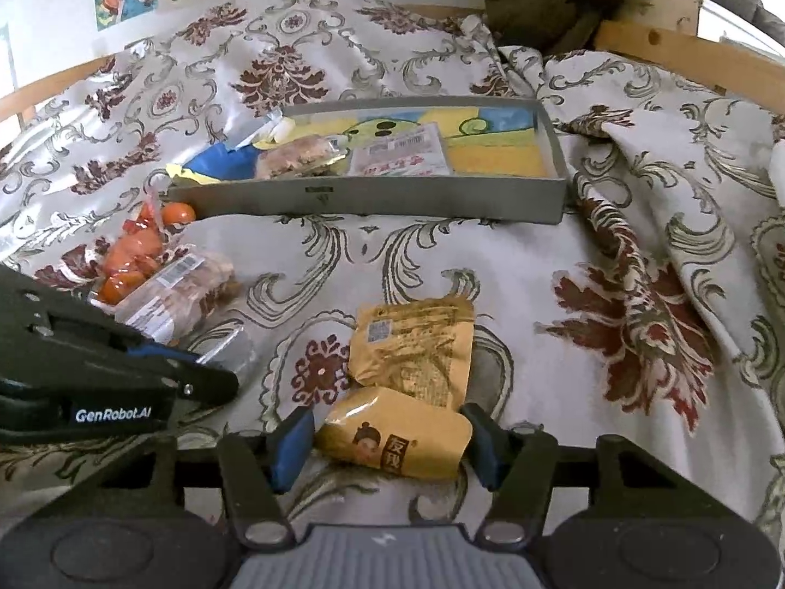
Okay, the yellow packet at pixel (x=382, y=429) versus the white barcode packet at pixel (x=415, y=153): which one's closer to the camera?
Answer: The yellow packet.
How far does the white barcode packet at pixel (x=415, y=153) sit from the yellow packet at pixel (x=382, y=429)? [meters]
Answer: I get 0.289 m.
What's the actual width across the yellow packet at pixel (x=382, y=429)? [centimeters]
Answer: Close to 2.5 cm.
